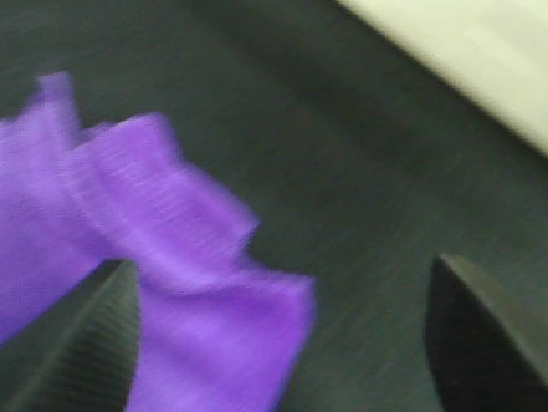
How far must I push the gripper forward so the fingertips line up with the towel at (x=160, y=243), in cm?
9.6
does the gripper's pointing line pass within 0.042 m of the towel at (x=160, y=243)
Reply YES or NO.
NO
